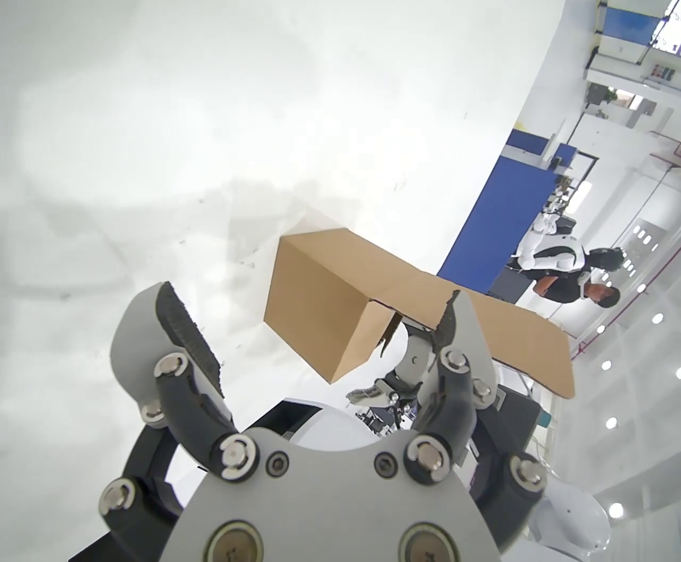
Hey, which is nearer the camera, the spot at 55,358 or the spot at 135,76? The spot at 135,76
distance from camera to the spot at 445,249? 595 millimeters
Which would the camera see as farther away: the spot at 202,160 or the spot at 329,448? The spot at 329,448
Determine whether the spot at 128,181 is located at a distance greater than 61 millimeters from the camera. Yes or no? Yes
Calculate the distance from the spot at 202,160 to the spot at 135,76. 36 millimeters
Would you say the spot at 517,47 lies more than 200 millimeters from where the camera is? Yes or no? Yes
